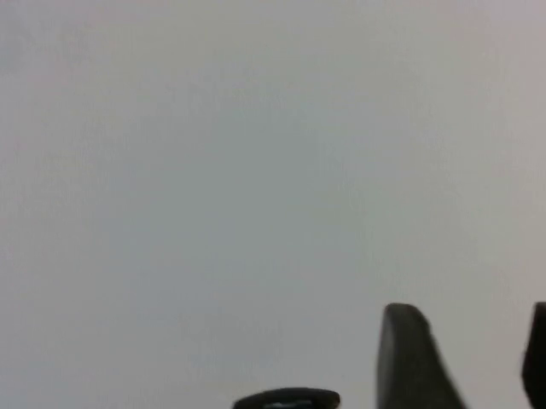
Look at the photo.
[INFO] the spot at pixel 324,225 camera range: 38.5 cm
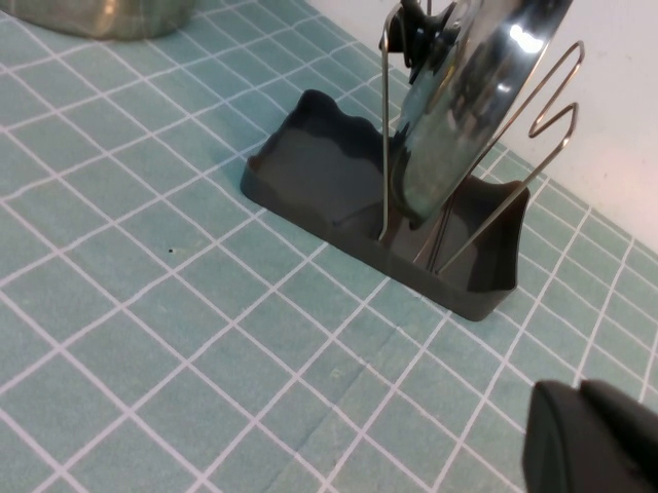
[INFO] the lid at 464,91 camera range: 32.9 cm
